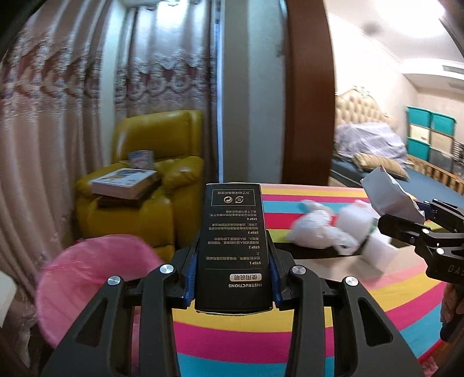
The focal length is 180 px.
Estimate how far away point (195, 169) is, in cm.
100.2
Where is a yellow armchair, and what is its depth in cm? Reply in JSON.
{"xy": [166, 220], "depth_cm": 88.1}
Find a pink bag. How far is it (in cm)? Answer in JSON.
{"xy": [99, 259], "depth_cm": 24.4}
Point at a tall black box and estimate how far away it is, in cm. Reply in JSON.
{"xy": [232, 283], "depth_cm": 8.3}
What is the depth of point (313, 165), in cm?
80.8
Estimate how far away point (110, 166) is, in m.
1.182
